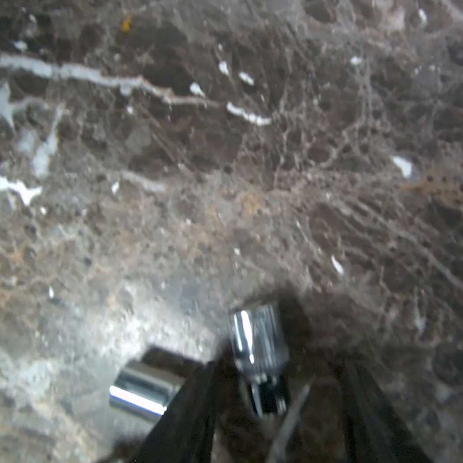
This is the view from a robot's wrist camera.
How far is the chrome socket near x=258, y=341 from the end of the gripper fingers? About 1.5 centimetres from the chrome socket near x=258, y=341.
